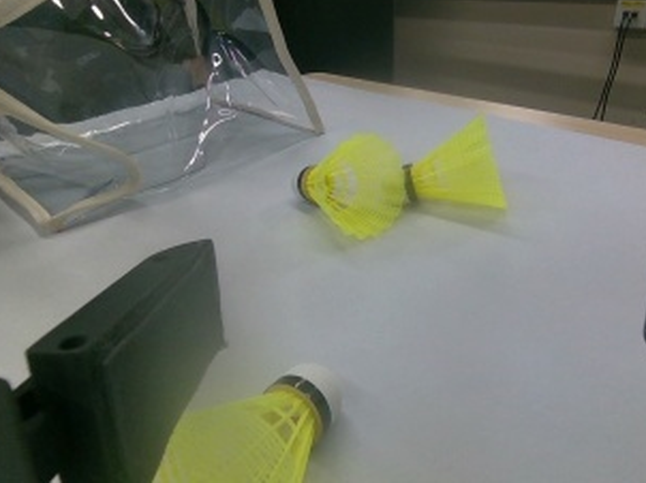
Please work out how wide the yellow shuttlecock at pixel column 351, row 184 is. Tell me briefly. Measured across, the yellow shuttlecock at pixel column 351, row 184 comes to 5.9 centimeters.
